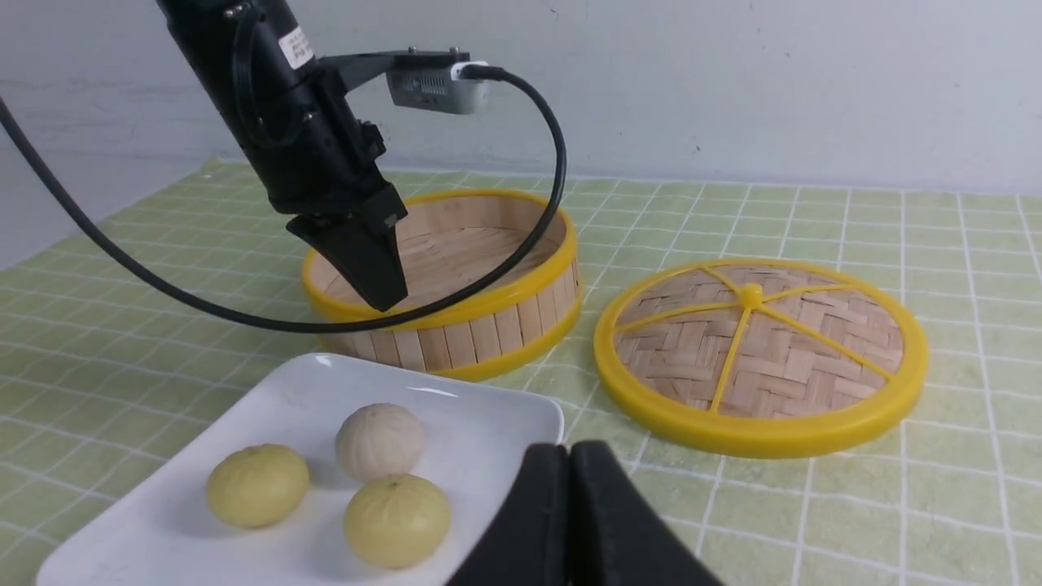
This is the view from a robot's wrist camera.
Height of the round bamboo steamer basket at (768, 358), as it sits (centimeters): 4
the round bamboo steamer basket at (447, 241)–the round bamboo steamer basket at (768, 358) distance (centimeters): 32
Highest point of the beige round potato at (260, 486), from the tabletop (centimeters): 4
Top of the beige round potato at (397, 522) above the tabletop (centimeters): 5
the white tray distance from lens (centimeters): 43
